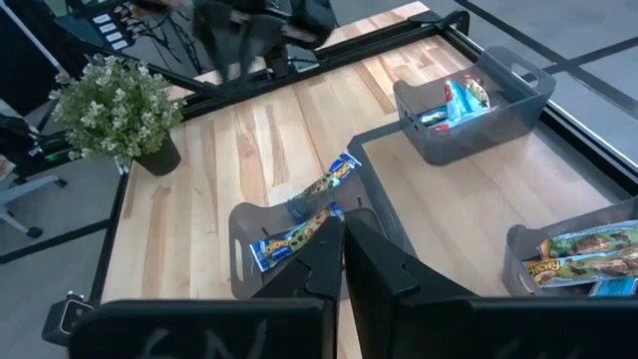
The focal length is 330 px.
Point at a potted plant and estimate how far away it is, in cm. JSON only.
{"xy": [116, 111], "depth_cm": 47.3}
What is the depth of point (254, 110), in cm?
70.1
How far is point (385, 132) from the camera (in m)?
0.565
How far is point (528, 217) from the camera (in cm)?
40.7
